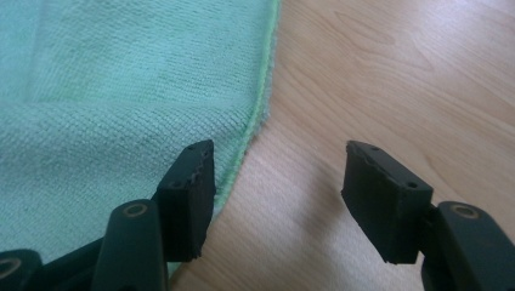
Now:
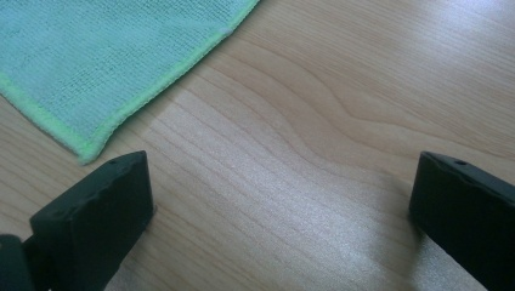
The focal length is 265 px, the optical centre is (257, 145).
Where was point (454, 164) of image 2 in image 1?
on the gripper
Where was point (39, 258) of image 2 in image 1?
on the gripper
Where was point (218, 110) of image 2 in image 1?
out of view
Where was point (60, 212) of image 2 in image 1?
on the gripper
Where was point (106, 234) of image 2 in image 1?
on the gripper
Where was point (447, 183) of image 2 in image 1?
on the gripper
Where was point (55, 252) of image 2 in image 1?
on the gripper
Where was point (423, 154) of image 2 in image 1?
on the gripper
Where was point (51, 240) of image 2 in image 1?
on the gripper
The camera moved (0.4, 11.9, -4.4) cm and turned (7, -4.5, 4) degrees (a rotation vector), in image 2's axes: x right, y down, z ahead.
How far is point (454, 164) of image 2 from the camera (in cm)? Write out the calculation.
Same point in image 1: it moves with the camera, so can't triangulate
Estimated depth ≈ 7.1 cm
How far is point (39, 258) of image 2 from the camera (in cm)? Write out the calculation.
Same point in image 1: it moves with the camera, so can't triangulate
Estimated depth ≈ 5.1 cm
